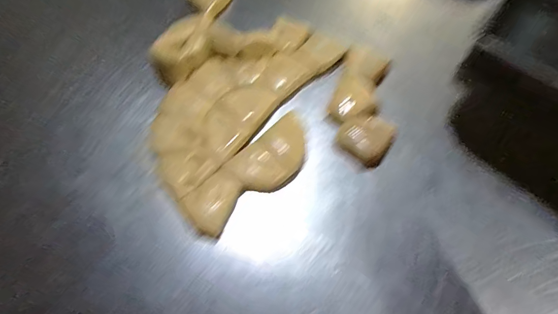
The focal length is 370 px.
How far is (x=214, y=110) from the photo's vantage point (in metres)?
0.421

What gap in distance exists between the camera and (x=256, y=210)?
0.383 m

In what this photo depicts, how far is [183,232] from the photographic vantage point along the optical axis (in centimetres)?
37.4

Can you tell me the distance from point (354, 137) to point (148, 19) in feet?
1.138

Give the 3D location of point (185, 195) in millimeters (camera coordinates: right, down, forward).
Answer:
(-97, 39, 381)

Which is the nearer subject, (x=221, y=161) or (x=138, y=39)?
(x=221, y=161)

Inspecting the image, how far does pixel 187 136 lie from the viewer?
409mm

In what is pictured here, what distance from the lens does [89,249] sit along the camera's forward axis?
14.82 inches

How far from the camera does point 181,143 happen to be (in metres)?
0.408

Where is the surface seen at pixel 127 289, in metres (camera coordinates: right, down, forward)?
(-0.148, 0.130, 0.358)

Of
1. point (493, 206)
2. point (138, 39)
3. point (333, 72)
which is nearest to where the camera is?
point (493, 206)

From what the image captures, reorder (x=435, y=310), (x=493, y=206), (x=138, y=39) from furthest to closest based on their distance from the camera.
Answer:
1. (x=138, y=39)
2. (x=493, y=206)
3. (x=435, y=310)

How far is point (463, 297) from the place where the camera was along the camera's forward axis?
34.9 centimetres

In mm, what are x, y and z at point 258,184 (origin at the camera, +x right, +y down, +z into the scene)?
(-22, 29, 391)

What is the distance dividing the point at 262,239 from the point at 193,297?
0.085 meters

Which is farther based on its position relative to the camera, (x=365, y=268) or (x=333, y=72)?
(x=333, y=72)

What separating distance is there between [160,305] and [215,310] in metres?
0.054

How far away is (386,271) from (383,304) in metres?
0.030

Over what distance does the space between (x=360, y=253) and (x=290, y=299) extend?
3.19 inches

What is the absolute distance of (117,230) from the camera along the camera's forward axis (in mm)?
386

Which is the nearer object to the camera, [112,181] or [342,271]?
[342,271]

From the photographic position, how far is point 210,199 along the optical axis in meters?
0.380

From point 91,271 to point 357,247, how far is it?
0.266 meters
